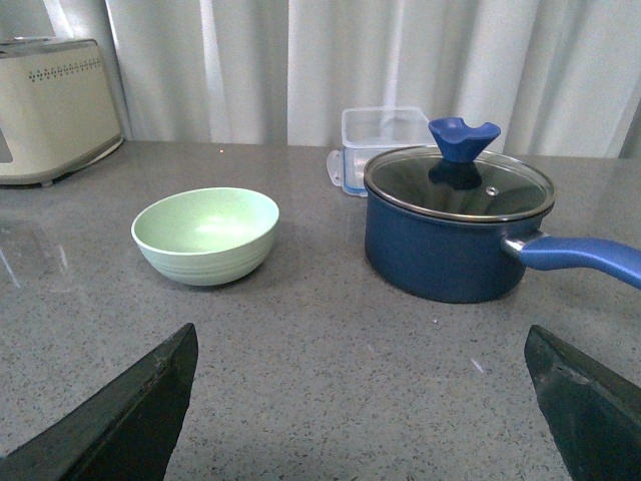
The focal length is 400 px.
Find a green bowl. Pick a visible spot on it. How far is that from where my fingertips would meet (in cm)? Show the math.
Where the fingertips would meet: at (352, 335), depth ≈ 10.0 cm
Green bowl: at (204, 235), depth ≈ 41.6 cm
Ahead = object depth - fingertip depth = 41.6 - 10.0 = 31.6 cm
Right of the fingertips ≈ -12.9 cm
Down from the fingertips ≈ -3.2 cm
Distance = sqrt(ahead^2 + right^2 + down^2) = sqrt(31.6^2 + (-12.9)^2 + (-3.2)^2) = 34.3 cm
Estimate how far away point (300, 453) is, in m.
0.226
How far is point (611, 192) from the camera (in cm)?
55.4
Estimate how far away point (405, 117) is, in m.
0.677
